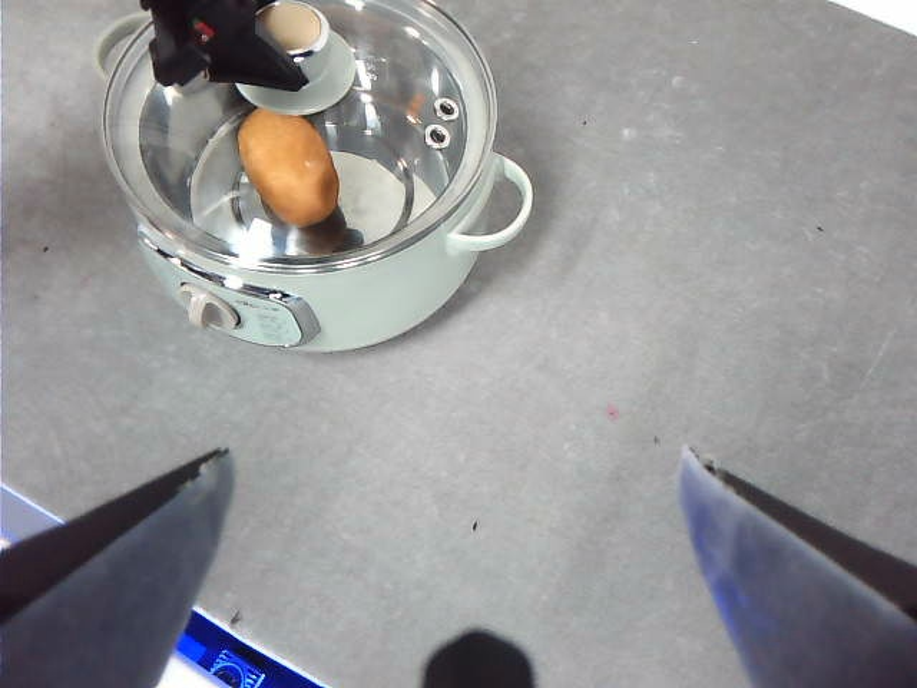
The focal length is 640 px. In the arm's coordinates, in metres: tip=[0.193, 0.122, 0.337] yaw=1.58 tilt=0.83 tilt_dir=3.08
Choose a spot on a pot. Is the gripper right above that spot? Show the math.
Pot: pixel (373, 294)
Going straight down, the gripper lands at: (420, 597)
Gap right in the picture ≈ -0.040 m
Gap up in the picture ≈ 0.166 m
Picture right, in the arm's axes = (cos(yaw), sin(yaw)) = (cos(1.58), sin(1.58)) = (-0.009, 1.000)
Picture up, in the arm's axes = (-sin(yaw), cos(yaw)) = (-1.000, -0.009)
Move = gap right × picture right + gap up × picture up = -0.040 × (-0.009, 1.000) + 0.166 × (-1.000, -0.009) = (-0.166, -0.041) m
Goal = tip + move = (0.193, 0.122) + (-0.166, -0.041) = (0.027, 0.081) m
Length of the move = √((-0.166)² + (-0.041)²) = 0.171 m
Lined up (within 0.02 m)? 0.171 ≥ 0.02, so no
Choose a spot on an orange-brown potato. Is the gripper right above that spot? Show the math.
Orange-brown potato: pixel (287, 165)
Going straight down, the gripper lands at: (420, 597)
Gap right in the picture ≈ -0.103 m
Gap up in the picture ≈ 0.252 m
Picture right, in the arm's axes = (cos(yaw), sin(yaw)) = (cos(1.58), sin(1.58)) = (-0.009, 1.000)
Picture up, in the arm's axes = (-sin(yaw), cos(yaw)) = (-1.000, -0.009)
Move = gap right × picture right + gap up × picture up = -0.103 × (-0.009, 1.000) + 0.252 × (-1.000, -0.009) = (-0.251, -0.105) m
Goal = tip + move = (0.193, 0.122) + (-0.251, -0.105) = (-0.058, 0.017) m
Length of the move = √((-0.251)² + (-0.105)²) = 0.272 m
Lined up (within 0.02 m)? 0.272 ≥ 0.02, so no
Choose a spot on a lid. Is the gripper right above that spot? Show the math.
Lid: pixel (416, 72)
Going straight down, the gripper lands at: (420, 597)
Gap right in the picture ≈ -0.023 m
Gap up in the picture ≈ 0.329 m
Picture right, in the arm's axes = (cos(yaw), sin(yaw)) = (cos(1.58), sin(1.58)) = (-0.009, 1.000)
Picture up, in the arm's axes = (-sin(yaw), cos(yaw)) = (-1.000, -0.009)
Move = gap right × picture right + gap up × picture up = -0.023 × (-0.009, 1.000) + 0.329 × (-1.000, -0.009) = (-0.329, -0.026) m
Goal = tip + move = (0.193, 0.122) + (-0.329, -0.026) = (-0.136, 0.096) m
Length of the move = √((-0.329)² + (-0.026)²) = 0.330 m
Lined up (within 0.02 m)? 0.330 ≥ 0.02, so no
